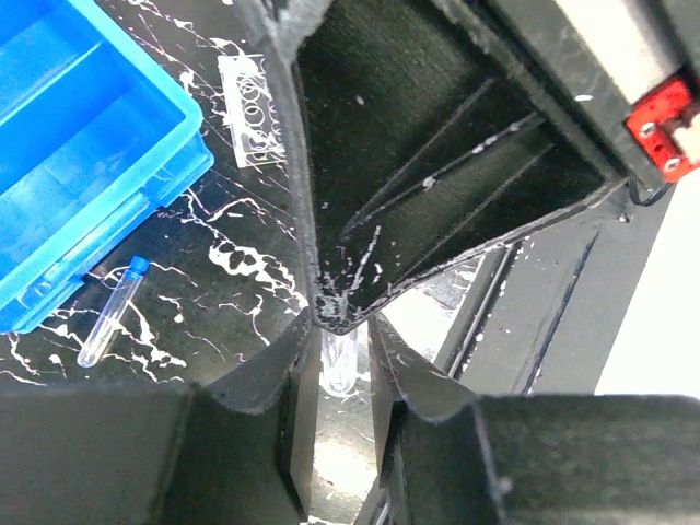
Sideways move to line up with the blue bin at 103,147, please.
A: 18.9 cm to the left
B: 18.9 cm to the right
Answer: A
Does the TCP fall short of the blue bin at 103,147 after 40 cm along its heading?
A: Yes
B: No
Answer: B
